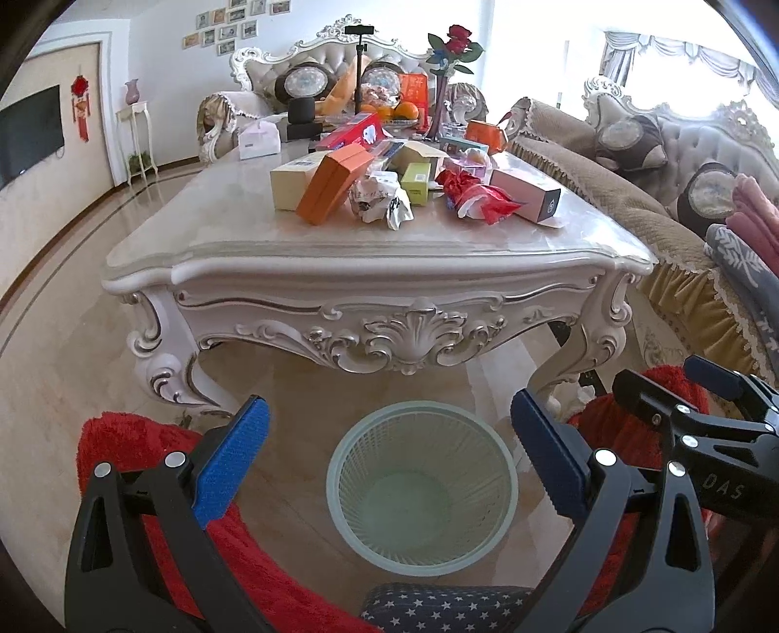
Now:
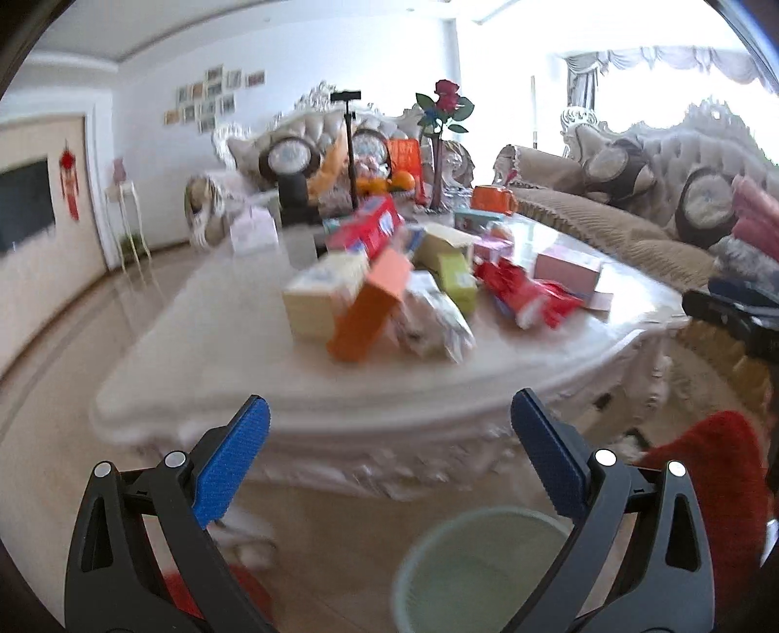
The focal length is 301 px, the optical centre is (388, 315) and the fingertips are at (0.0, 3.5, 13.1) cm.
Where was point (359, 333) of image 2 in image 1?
[320, 198]
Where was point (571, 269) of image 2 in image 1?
[523, 185]
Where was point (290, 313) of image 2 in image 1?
[274, 188]
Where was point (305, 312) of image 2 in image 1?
[285, 185]
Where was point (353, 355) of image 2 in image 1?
[317, 218]
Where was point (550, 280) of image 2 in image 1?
[495, 186]
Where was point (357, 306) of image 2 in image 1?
[317, 174]
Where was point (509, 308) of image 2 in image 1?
[454, 204]
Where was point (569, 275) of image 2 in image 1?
[520, 190]
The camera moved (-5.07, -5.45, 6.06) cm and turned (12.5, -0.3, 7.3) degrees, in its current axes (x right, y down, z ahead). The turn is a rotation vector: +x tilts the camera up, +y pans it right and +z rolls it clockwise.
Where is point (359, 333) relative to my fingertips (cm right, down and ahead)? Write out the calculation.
In image 1: (320, 198)
Lens distortion: too large to triangulate
Depth: about 21.1 cm
Right of the camera = (x - centre x) * depth / focal length = (359 - 388) * 21.1 / 301 = -2.0 cm
Down from the camera = (y - centre y) * depth / focal length = (333 - 315) * 21.1 / 301 = 1.3 cm
From the fingertips = (right, down, depth) - fingertips = (-2.0, 1.3, 21.1) - (0.0, 3.5, 13.1) = (-2.0, -2.2, 8.0) cm
Is that point where the fingertips would close? no
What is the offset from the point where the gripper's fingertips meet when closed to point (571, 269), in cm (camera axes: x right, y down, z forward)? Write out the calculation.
In image 1: (523, 185)
Lens distortion: too large to triangulate
Depth: about 27.7 cm
Right of the camera: about 19.6 cm
Down from the camera: about -5.0 cm
From the fingertips = (right, down, depth) - fingertips = (19.6, -5.0, 27.7) - (0.0, 3.5, 13.1) = (19.6, -8.5, 14.6) cm
Is that point where the fingertips would close? no
